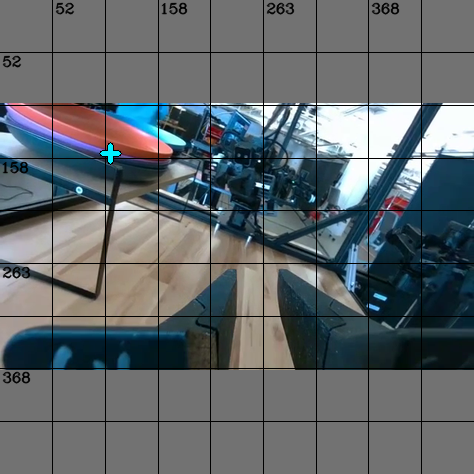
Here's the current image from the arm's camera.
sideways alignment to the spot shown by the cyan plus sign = 17.4 cm to the left
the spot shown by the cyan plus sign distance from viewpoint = 30.4 cm
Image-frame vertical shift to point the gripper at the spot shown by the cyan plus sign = Up
